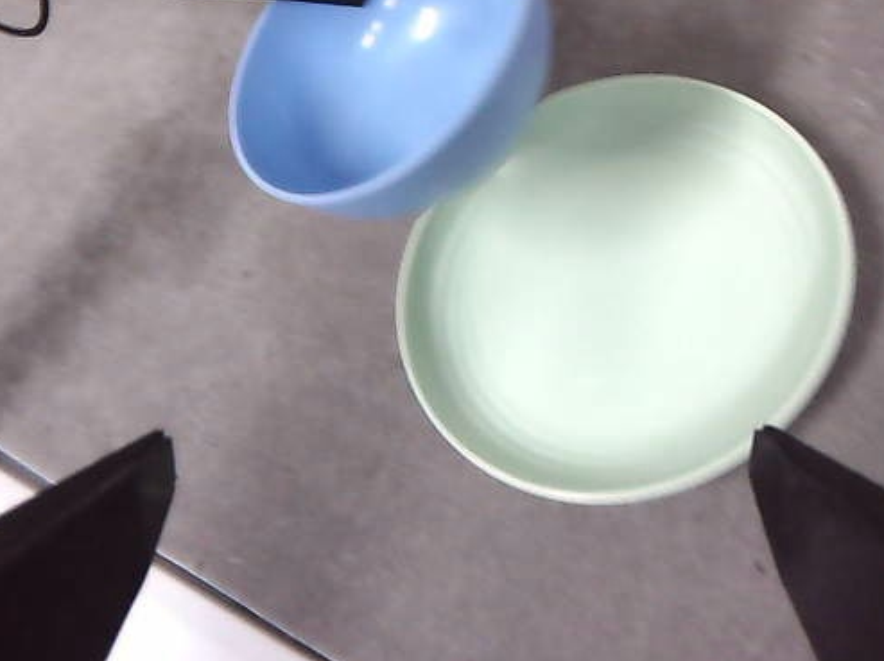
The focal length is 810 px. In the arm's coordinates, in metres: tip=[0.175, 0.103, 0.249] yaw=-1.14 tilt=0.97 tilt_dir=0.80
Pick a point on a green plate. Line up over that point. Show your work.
Green plate: pixel (624, 303)
Where the gripper would land: (745, 610)
Error right in the picture ≈ -0.030 m
Error up in the picture ≈ 0.127 m
Picture right, in the arm's axes = (cos(yaw), sin(yaw)) = (cos(-1.14), sin(-1.14)) = (0.418, -0.909)
Picture up, in the arm's axes = (-sin(yaw), cos(yaw)) = (0.909, 0.418)
Move = error right × picture right + error up × picture up = -0.030 × (0.418, -0.909) + 0.127 × (0.909, 0.418) = (0.103, 0.080) m
New position = tip + move = (0.175, 0.103) + (0.103, 0.080) = (0.278, 0.183) m
Length of the move = √(0.103² + 0.080²) = 0.130 m
Lined up already (within 0.02 m)? 0.130 ≥ 0.02, so no
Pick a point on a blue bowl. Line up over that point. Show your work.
Blue bowl: pixel (379, 106)
Where the gripper would land: (745, 610)
Error right in the picture ≈ -0.114 m
Error up in the picture ≈ 0.210 m
Picture right, in the arm's axes = (cos(yaw), sin(yaw)) = (cos(-1.14), sin(-1.14)) = (0.418, -0.909)
Picture up, in the arm's axes = (-sin(yaw), cos(yaw)) = (0.909, 0.418)
Move = error right × picture right + error up × picture up = -0.114 × (0.418, -0.909) + 0.210 × (0.909, 0.418) = (0.143, 0.191) m
New position = tip + move = (0.175, 0.103) + (0.143, 0.191) = (0.318, 0.294) m
Length of the move = √(0.143² + 0.191²) = 0.239 m
Lined up already (within 0.02 m)? 0.239 ≥ 0.02, so no
